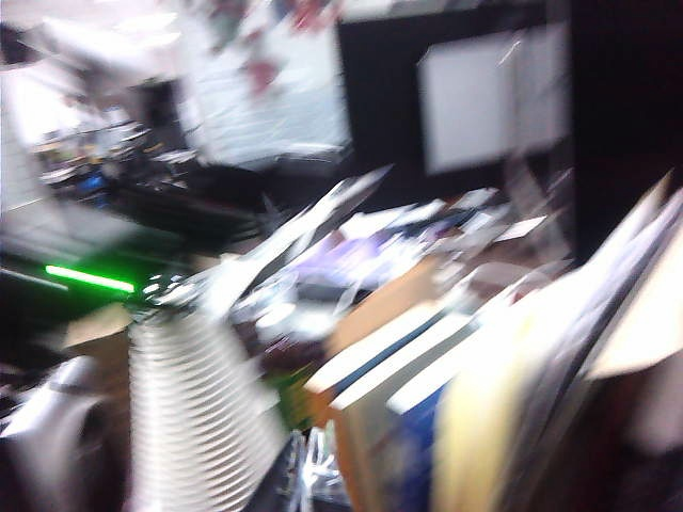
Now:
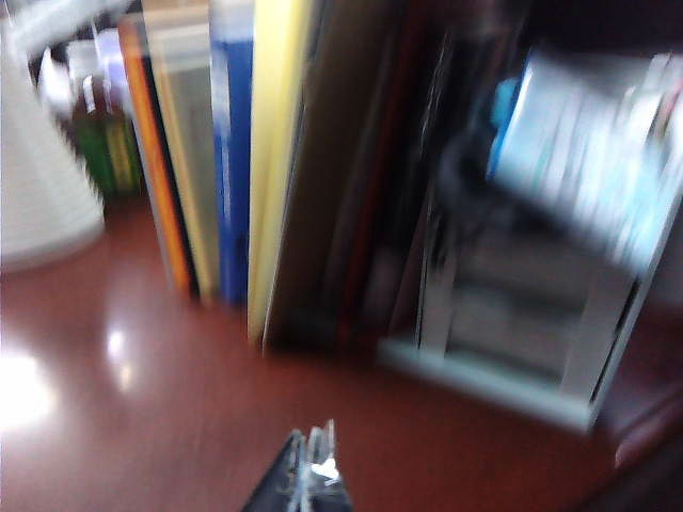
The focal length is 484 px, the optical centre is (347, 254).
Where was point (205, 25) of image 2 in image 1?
[391, 364]
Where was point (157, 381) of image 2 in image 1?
out of view
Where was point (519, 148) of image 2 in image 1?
out of view
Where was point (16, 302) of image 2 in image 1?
out of view
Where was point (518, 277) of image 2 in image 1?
out of view
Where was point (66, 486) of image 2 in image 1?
out of view
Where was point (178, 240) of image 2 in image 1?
out of view
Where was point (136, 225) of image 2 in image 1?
hidden
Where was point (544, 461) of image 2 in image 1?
out of view
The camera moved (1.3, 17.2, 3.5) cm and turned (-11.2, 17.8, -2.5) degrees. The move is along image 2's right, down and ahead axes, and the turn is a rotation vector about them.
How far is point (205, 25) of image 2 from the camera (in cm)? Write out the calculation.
In image 1: (391, 364)
Lens distortion: small
Without the rotation = (391, 364) rotated by (11.2, -17.8, 2.5) degrees = (236, 267)
Disparity in y = 267 − 25 = 242 px
Pixels from centre = 267 − 254 = 13 px
Depth = (focal length × move down − pixels from centre × move ahead) ÷ disparity = (484 × 17.2 − 13 × 3.5) ÷ 242 = (8324.8 − 45.5) ÷ 242 = 8279.3 ÷ 242 = 34.2 cm
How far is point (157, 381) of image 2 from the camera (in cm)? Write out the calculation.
In image 1: out of view, so can't triangulate
Depth ≈ 34.2 cm
